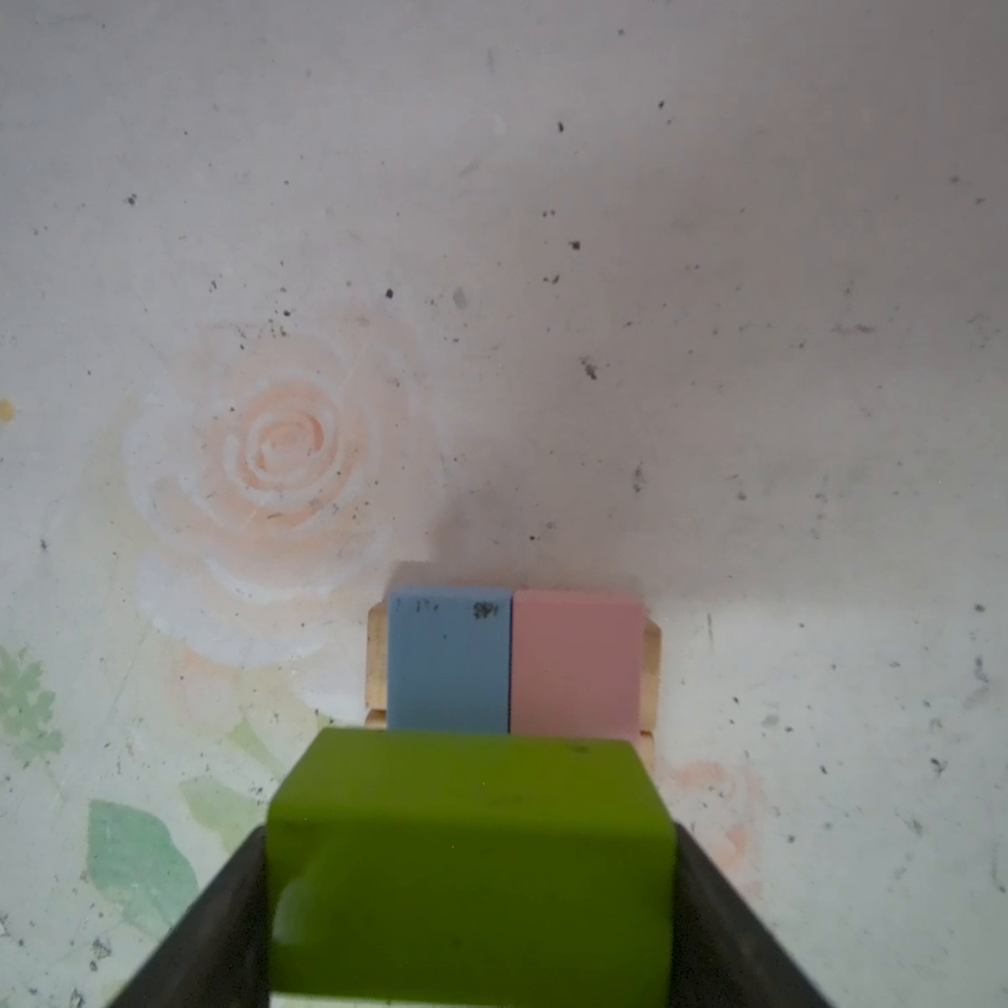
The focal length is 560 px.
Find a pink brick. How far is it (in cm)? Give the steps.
Location: (575, 632)
Endpoints: (511, 661), (641, 668)
Size in the image = √((641 − 511)² + (668 − 661)²) = 130 px
Actual size ≈ 2.9 cm
Distance from the camera = focal length × actual size ÷ size in the image = 560 × 2.9 ÷ 130 = 12.5 cm
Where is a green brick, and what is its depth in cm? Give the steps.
Location: (469, 863)
Endpoints: (266, 860), (672, 877)
Size in the image = √((672 − 266)² + (877 − 860)²) = 406 px
Actual size ≈ 5.9 cm
Distance from the camera = focal length × actual size ÷ size in the image = 560 × 5.9 ÷ 406 = 8.1 cm
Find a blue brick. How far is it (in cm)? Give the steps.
Location: (446, 624)
Endpoints: (387, 658), (509, 660)
Size in the image = √((509 − 387)² + (660 − 658)²) = 122 px
Actual size ≈ 2.8 cm
Distance from the camera = focal length × actual size ÷ size in the image = 560 × 2.8 ÷ 122 = 12.9 cm
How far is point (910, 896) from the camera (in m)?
0.15
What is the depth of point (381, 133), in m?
0.15
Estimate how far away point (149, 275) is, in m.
0.16
